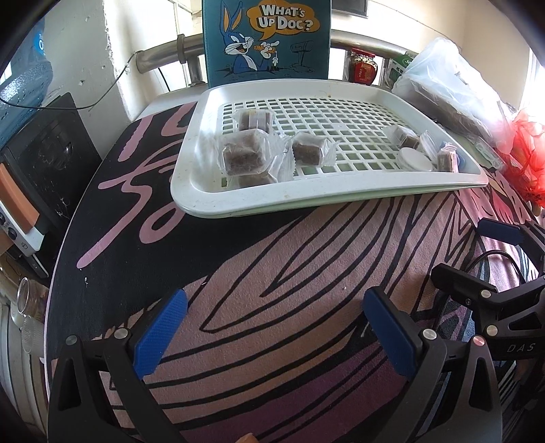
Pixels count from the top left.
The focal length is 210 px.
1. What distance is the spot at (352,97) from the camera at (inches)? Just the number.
11.0
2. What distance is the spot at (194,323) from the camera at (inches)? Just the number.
4.1
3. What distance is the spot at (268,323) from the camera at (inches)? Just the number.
4.1
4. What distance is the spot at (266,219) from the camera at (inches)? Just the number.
5.8
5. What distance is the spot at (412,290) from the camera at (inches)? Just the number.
4.4
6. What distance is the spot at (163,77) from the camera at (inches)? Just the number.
17.5
